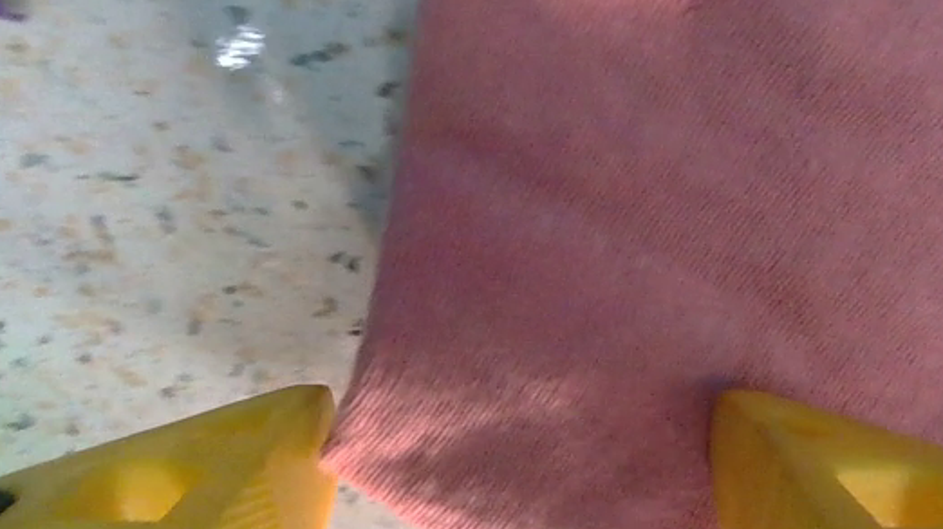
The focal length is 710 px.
Q1. fingertips to the pink cloth @ x=750, y=120, forward component along the gripper's axis only?
A1. approx. 0.009 m

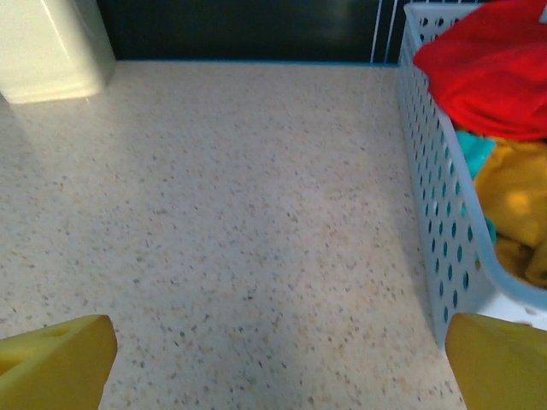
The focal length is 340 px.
Q2. fingertips to the white perforated plastic basket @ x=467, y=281, forward component along the gripper's axis only?
A2. approx. 0.046 m

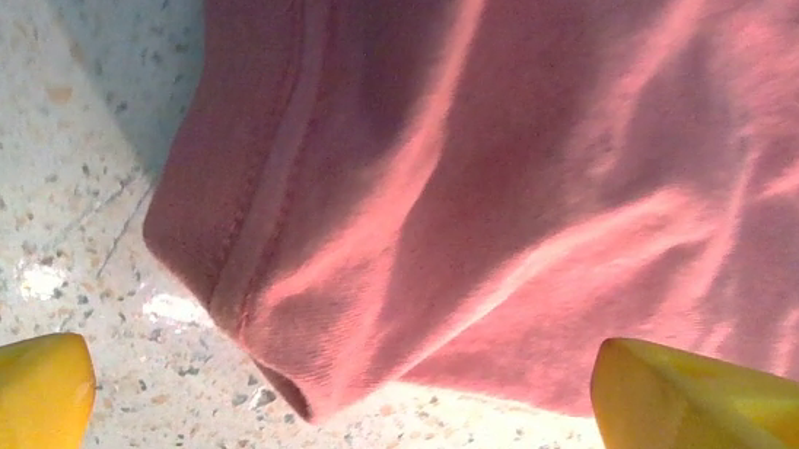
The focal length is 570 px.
Q3. fingertips to the pink cloth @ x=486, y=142, forward component along the gripper's axis only?
A3. approx. 0.047 m

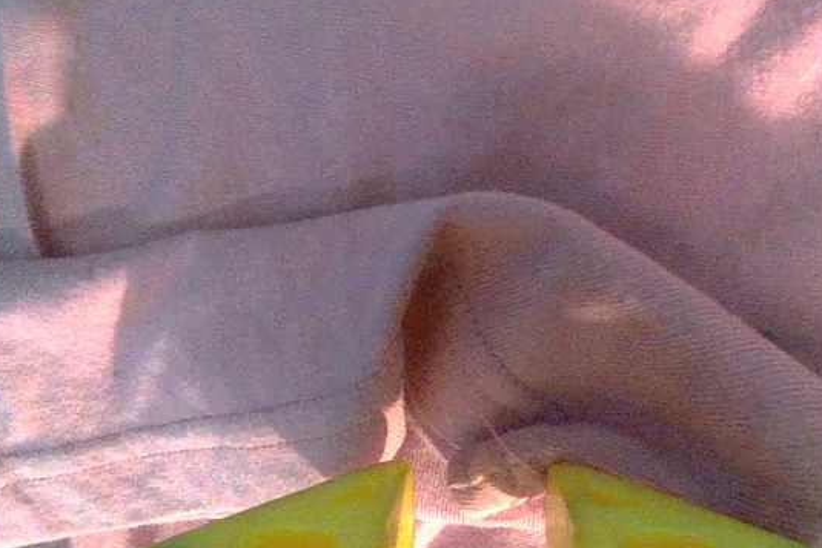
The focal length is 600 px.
Q4. fingertips to the pink cloth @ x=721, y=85, forward component along the gripper's axis only?
A4. approx. 0.038 m

